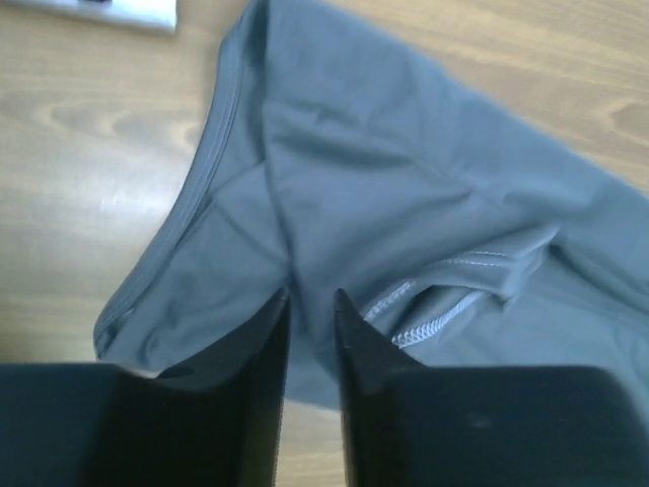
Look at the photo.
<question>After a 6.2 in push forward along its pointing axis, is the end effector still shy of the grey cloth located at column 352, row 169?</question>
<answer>no</answer>
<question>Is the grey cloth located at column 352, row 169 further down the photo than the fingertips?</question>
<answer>no</answer>
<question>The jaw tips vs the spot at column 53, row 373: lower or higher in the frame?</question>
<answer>higher</answer>
